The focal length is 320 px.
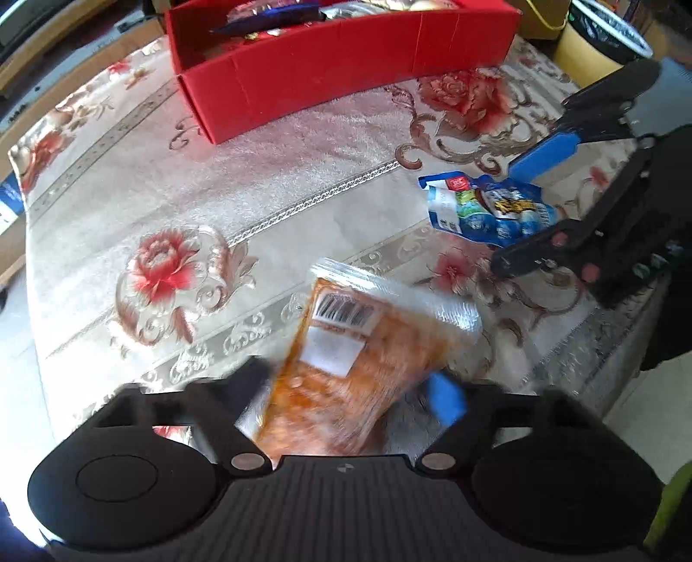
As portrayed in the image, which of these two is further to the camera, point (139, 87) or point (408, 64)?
point (139, 87)

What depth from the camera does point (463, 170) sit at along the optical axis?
0.640ft

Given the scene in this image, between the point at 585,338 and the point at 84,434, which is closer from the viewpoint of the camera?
the point at 84,434

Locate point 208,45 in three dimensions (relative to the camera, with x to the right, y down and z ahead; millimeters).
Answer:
(-148, -265, 250)

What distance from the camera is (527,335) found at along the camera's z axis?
0.536 ft

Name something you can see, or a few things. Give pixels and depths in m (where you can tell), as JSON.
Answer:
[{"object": "blue packet", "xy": [488, 212], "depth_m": 0.161}, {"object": "red box", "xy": [337, 65], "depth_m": 0.184}, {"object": "black liner", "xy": [606, 39]}, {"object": "orange snack packet", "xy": [358, 368], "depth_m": 0.128}]

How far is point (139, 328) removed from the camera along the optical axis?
0.162 metres

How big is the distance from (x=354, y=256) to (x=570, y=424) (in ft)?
0.443

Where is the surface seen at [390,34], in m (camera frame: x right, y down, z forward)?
(0.032, -0.179, 0.172)

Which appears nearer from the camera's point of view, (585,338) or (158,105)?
(585,338)

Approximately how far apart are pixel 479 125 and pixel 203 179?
0.674ft

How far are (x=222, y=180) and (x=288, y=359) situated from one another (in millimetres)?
128

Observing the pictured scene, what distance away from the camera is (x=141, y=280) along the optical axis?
17.1 cm

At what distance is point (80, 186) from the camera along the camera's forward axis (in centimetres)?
19.9

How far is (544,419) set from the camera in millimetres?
70

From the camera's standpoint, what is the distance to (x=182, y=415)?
78 millimetres

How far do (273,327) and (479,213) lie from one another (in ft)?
0.409

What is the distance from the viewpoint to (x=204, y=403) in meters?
0.083
